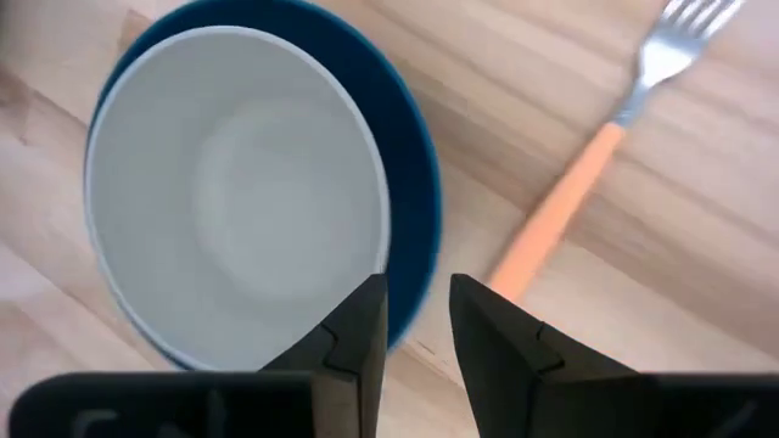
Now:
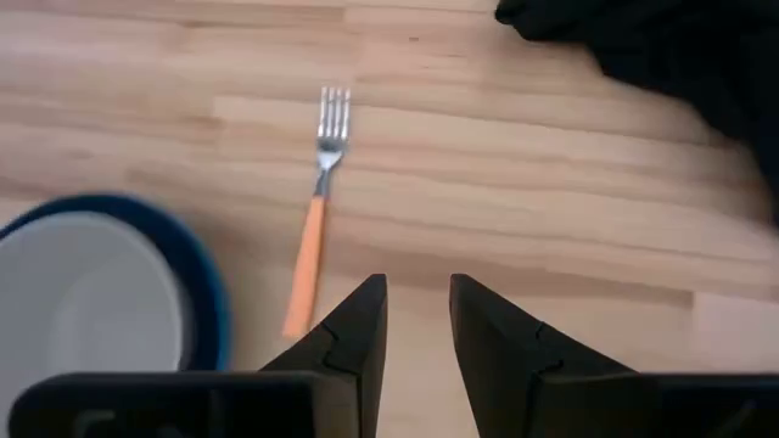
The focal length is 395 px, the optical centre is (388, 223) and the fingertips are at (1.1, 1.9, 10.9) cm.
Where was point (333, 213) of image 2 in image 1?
[625, 157]
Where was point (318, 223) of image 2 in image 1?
[597, 168]
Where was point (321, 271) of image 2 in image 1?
[567, 235]
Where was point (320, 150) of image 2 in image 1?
[652, 43]
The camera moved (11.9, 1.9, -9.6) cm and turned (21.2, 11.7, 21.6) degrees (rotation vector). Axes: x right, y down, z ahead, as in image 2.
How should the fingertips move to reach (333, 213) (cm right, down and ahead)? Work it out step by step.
Match in image 1: (625, 157)
Lens distortion: small
With the camera's turn undone = (625, 157) rotated by (-21.2, -11.7, -21.6) degrees = (513, 241)
Parallax in x = 513 - 333 = 180 px
Pixels from centre = 513 - 388 = 125 px
Depth = (focal length * move right - pixels from centre * move ahead) / parallax = (395 * 11.9 - 125 * (-9.6)) / 180 = (4700.5 - (-1200)) / 180 = 5900.5 / 180 = 32.8 cm
Right of the camera = (x - centre x) * depth / focal length = (333 - 388) * 32.8 / 395 = -4.6 cm
Down from the camera = (y - centre y) * depth / focal length = (213 - 223) * 32.8 / 395 = -0.8 cm
Offset = (right, down, depth) - fingertips = (-4.6, -0.8, 32.8) - (1.1, 1.9, 10.9) = (-5.7, -2.7, 21.9) cm
If I closed now, would that point be between the fingertips? no
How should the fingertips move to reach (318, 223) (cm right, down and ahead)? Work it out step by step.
Match in image 1: (597, 168)
Lens distortion: small
With the camera's turn undone = (597, 168) rotated by (-21.2, -11.7, -21.6) degrees = (497, 258)
Parallax in x = 497 - 318 = 179 px
Pixels from centre = 497 - 388 = 109 px
Depth = (focal length * move right - pixels from centre * move ahead) / parallax = (395 * 11.9 - 109 * (-9.6)) / 179 = (4700.5 - (-1046.4)) / 179 = 5746.9 / 179 = 32.1 cm
Right of the camera = (x - centre x) * depth / focal length = (318 - 388) * 32.1 / 395 = -5.7 cm
Down from the camera = (y - centre y) * depth / focal length = (223 - 223) * 32.1 / 395 = 0.0 cm
Offset = (right, down, depth) - fingertips = (-5.7, 0.0, 32.1) - (1.1, 1.9, 10.9) = (-6.8, -1.9, 21.2) cm
If I closed now, would that point be between the fingertips? no
